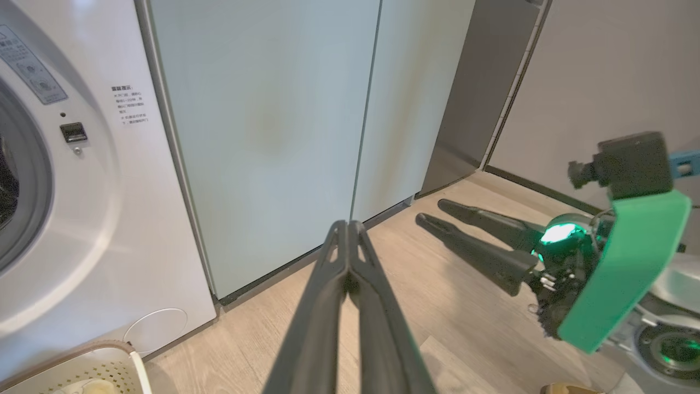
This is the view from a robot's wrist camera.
### How much distance separates the camera from the grey wall at 601,71?
Options: 206.0 cm | 105.1 cm
105.1 cm

### Distance of pixel 514,186 from camera < 60 cm?
Options: Yes | No
No

### Need to know if pixel 593,85 is further from the camera than pixel 161,76.
Options: Yes | No
Yes

